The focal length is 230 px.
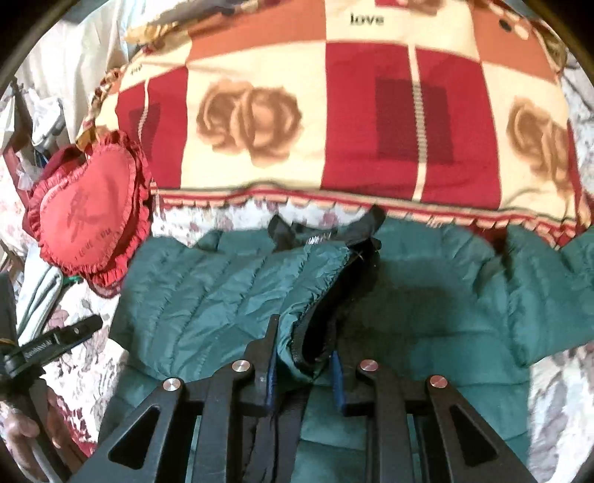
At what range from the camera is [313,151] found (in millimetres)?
307

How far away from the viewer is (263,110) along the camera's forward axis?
30.7 cm

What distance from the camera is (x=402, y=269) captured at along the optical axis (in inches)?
9.28

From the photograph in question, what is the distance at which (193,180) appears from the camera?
37.2cm

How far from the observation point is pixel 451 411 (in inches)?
1.99

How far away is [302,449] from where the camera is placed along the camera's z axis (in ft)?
0.42

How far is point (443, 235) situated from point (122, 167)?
0.66m

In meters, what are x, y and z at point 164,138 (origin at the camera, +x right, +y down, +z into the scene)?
(-0.274, -0.254, 0.358)

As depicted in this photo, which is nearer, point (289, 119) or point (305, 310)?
point (305, 310)

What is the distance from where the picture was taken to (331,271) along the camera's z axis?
0.11m

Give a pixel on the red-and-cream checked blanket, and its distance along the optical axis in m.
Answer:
(334, 122), 0.287 m

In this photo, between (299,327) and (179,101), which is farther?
(179,101)

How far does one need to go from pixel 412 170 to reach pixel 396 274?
0.16m

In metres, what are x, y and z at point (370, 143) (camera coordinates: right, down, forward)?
(0.102, -0.171, 0.283)

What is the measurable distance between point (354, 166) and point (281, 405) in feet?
0.99

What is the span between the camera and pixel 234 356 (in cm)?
15.9

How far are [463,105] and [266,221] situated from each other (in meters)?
0.38

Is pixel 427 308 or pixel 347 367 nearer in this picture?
pixel 347 367

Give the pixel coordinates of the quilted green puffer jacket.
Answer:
(223, 294)
